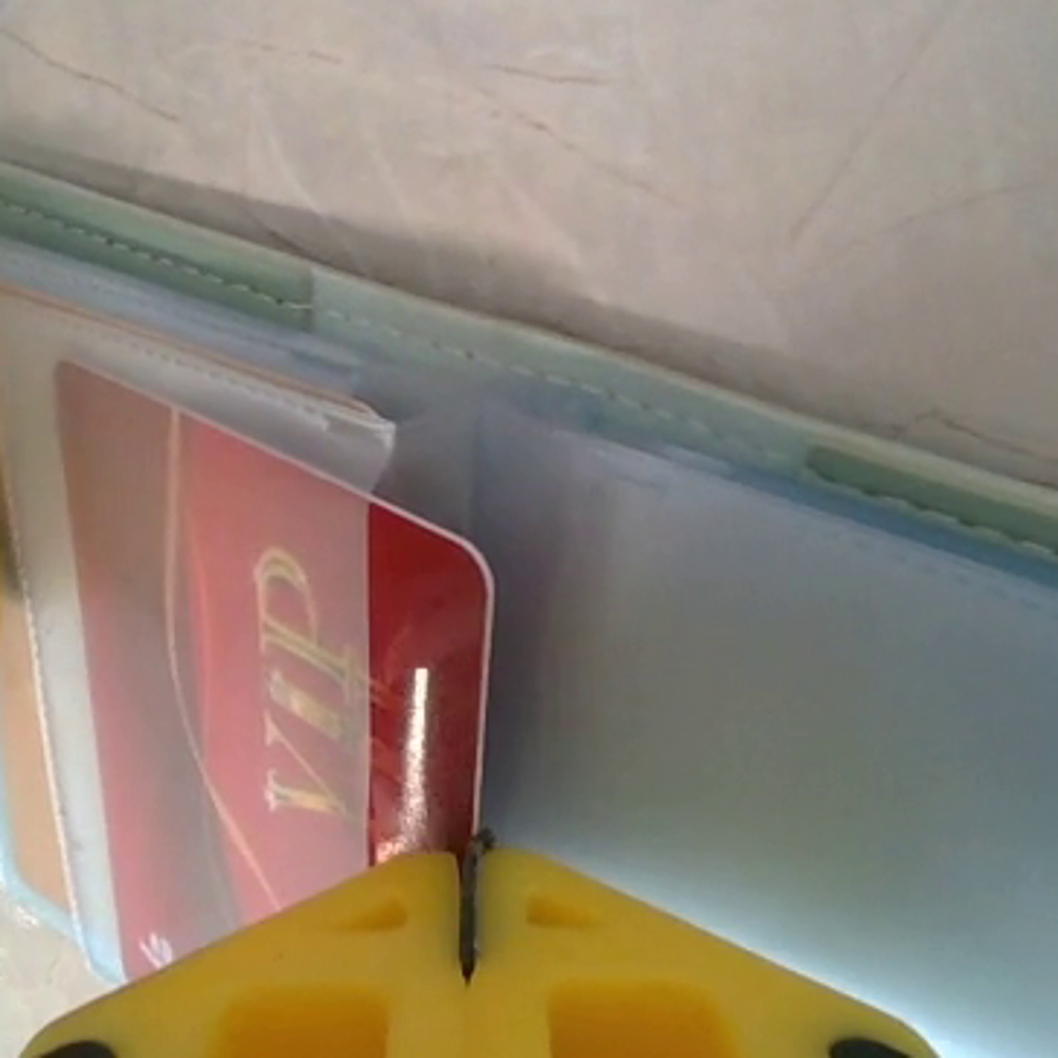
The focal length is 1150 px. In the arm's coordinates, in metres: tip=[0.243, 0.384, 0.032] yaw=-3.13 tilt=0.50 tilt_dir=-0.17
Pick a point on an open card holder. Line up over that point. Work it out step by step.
Open card holder: pixel (986, 745)
Spot straight below the gripper: (537, 822)
Gap right in the picture ~ 0.034 m
Gap up in the picture ~ 0.020 m
Picture right, in the arm's axes = (cos(yaw), sin(yaw)) = (cos(-3.13), sin(-3.13)) = (-1.000, -0.012)
Picture up, in the arm's axes = (-sin(yaw), cos(yaw)) = (0.012, -1.000)
Move = gap right * picture right + gap up * picture up = 0.034 * (-1.000, -0.012) + 0.020 * (0.012, -1.000) = (-0.034, -0.020) m
Goal = tip + move = (0.243, 0.384) + (-0.034, -0.020) = (0.209, 0.364) m
Length of the move = sqrt((-0.034)**2 + (-0.020)**2) = 0.039 m
Already lined up (within 0.02 m)? 0.039 >= 0.02, so no
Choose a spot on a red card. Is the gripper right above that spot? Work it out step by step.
Red card: pixel (303, 658)
Spot straight below the gripper: (537, 822)
Gap right in the picture ~ -0.024 m
Gap up in the picture ~ 0.012 m
Picture right, in the arm's axes = (cos(yaw), sin(yaw)) = (cos(-3.13), sin(-3.13)) = (-1.000, -0.012)
Picture up, in the arm's axes = (-sin(yaw), cos(yaw)) = (0.012, -1.000)
Move = gap right * picture right + gap up * picture up = -0.024 * (-1.000, -0.012) + 0.012 * (0.012, -1.000) = (0.024, -0.012) m
Goal = tip + move = (0.243, 0.384) + (0.024, -0.012) = (0.267, 0.372) m
Length of the move = sqrt(0.024**2 + (-0.012)**2) = 0.027 m
Lined up (within 0.02 m)? 0.027 >= 0.02, so no
